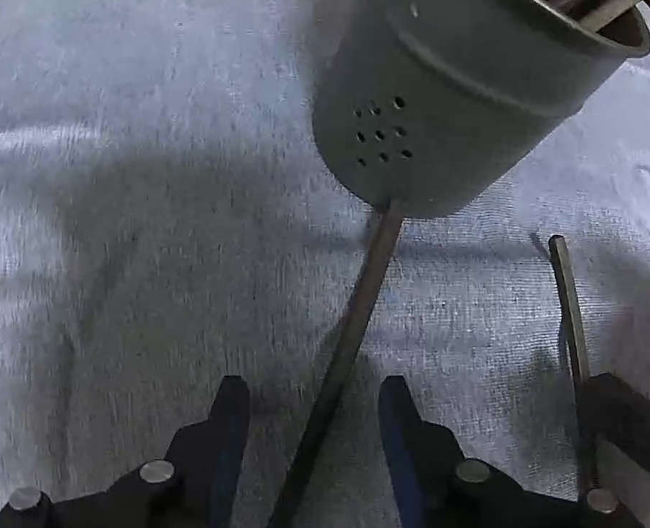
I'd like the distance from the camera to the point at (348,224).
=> 148 millimetres.
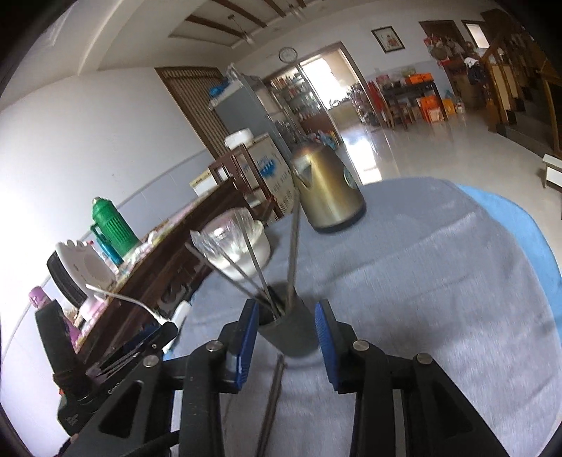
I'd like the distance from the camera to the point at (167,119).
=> 1824 millimetres.
